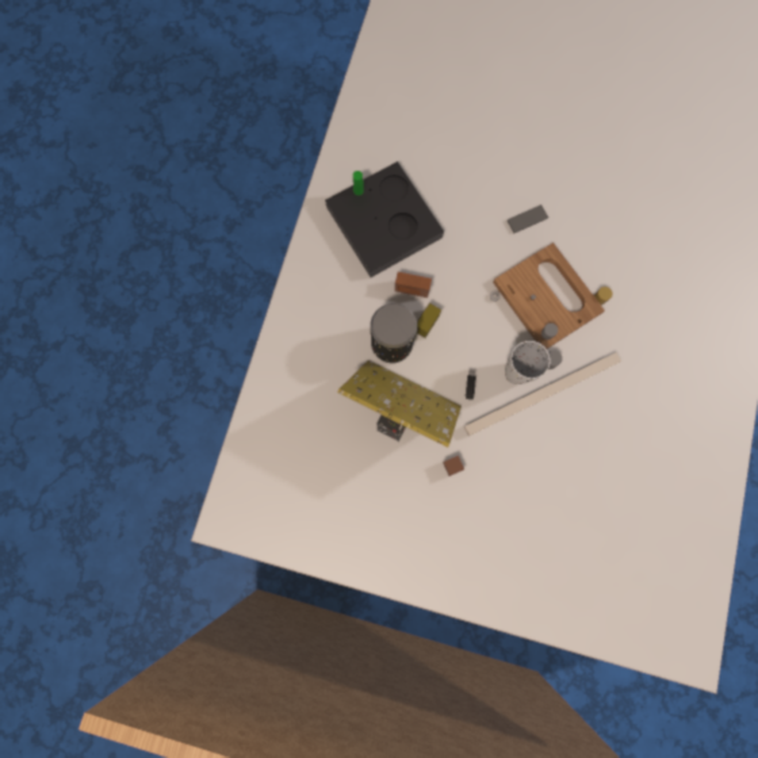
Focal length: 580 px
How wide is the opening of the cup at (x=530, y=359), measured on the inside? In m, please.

0.059

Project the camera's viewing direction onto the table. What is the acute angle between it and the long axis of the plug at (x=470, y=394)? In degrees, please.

7

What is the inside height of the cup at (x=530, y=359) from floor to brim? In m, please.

0.094

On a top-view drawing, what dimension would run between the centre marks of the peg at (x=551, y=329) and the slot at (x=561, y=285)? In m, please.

0.093

